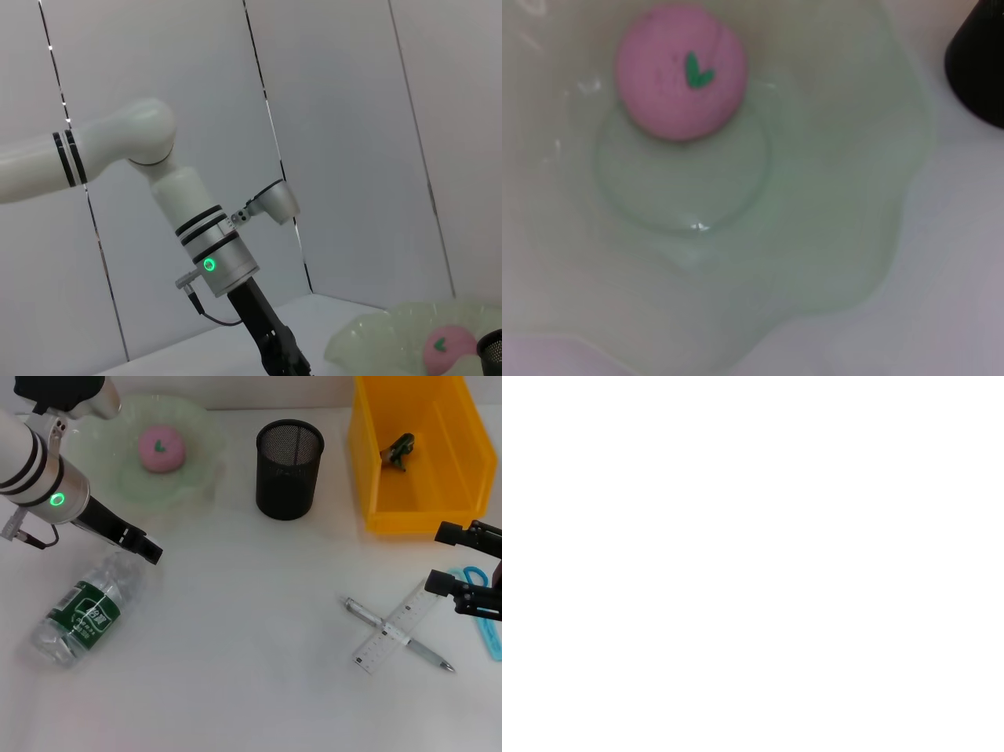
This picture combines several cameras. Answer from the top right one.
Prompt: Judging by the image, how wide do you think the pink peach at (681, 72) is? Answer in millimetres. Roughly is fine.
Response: ~63mm

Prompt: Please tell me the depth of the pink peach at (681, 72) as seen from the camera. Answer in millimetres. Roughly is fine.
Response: ~226mm

